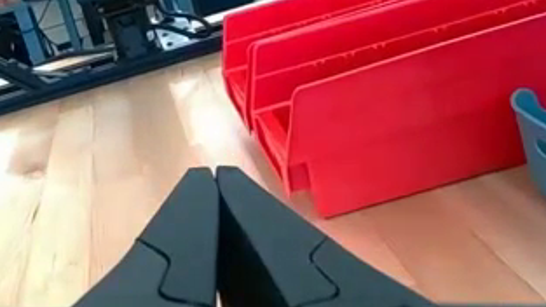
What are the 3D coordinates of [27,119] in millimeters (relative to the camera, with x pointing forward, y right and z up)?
(708, -323, 43)

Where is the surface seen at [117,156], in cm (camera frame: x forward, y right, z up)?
(55.1, -15.4, -0.3)

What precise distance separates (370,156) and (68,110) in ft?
1.517

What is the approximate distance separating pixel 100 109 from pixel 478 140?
0.450 meters

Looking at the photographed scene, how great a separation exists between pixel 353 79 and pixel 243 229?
0.902ft

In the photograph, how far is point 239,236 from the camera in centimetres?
8.4

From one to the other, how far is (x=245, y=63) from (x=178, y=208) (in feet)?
1.397

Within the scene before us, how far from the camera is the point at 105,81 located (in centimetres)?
76.0

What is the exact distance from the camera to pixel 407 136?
0.374 meters

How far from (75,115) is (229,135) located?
24.3 centimetres

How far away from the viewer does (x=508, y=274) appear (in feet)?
1.043

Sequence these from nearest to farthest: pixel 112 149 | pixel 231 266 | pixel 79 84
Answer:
1. pixel 231 266
2. pixel 112 149
3. pixel 79 84

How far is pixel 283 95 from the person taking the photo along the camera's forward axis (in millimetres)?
440

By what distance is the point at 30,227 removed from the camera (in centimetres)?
46.0

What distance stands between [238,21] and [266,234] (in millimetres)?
437

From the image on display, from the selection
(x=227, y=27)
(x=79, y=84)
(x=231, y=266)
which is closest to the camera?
(x=231, y=266)

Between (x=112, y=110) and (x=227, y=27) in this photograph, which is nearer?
(x=227, y=27)

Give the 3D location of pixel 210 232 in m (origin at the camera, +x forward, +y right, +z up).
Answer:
(0.082, -0.009, -0.011)

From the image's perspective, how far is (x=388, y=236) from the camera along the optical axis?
1.178ft

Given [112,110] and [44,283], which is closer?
[44,283]

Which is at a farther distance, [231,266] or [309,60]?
[309,60]

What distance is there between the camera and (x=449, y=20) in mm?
456

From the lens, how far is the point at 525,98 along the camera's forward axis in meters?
0.378
